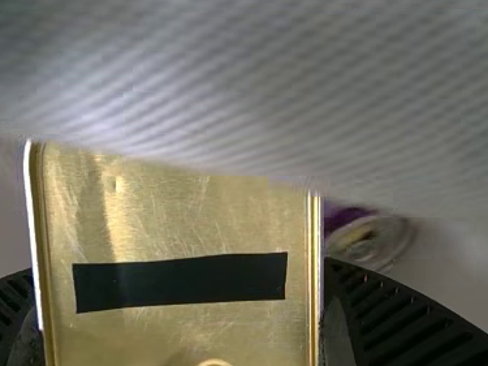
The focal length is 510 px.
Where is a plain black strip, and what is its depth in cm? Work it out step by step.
Pixel: (233, 276)
Endpoints: (74, 288), (285, 276)
Apparent size = √((285 − 74)² + (288 − 276)²) = 211 px
True size ≈ 4.1 cm
Depth = focal length × true size ÷ apparent size = 510 × 4.1 ÷ 211 = 9.9 cm
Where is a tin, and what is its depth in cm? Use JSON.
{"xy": [178, 276], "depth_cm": 9.9}
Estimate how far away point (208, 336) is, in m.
0.101
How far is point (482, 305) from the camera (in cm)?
23.2
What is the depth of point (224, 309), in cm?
10.1
